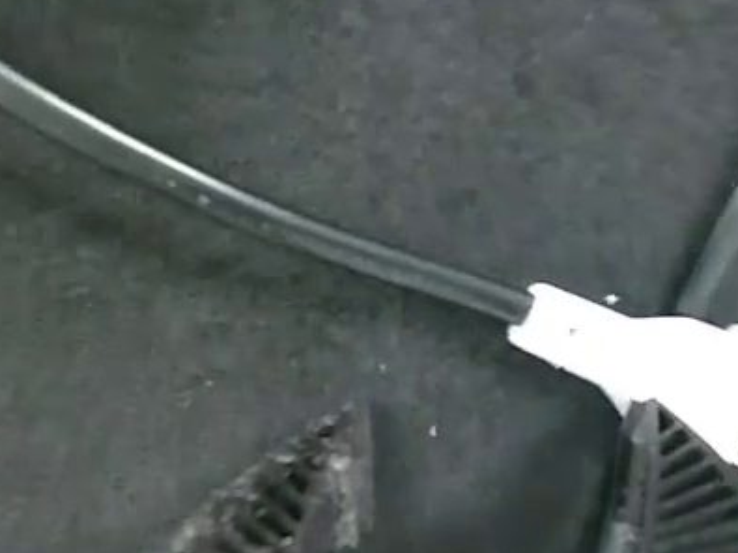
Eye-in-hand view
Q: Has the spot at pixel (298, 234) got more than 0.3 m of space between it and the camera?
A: Nope
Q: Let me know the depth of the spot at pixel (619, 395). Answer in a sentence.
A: The z-distance from the camera to the spot at pixel (619, 395) is 12 cm.
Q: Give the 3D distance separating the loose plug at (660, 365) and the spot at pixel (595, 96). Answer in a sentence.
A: A string stretched from the loose plug at (660, 365) to the spot at pixel (595, 96) would measure 4 cm.
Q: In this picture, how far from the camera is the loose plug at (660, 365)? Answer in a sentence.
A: The camera is separated from the loose plug at (660, 365) by 12 cm.
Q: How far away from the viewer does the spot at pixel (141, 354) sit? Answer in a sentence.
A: The distance from the camera to the spot at pixel (141, 354) is 12 cm.
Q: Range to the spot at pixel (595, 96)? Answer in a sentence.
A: Relative to the camera, the spot at pixel (595, 96) sits at a depth of 12 cm.
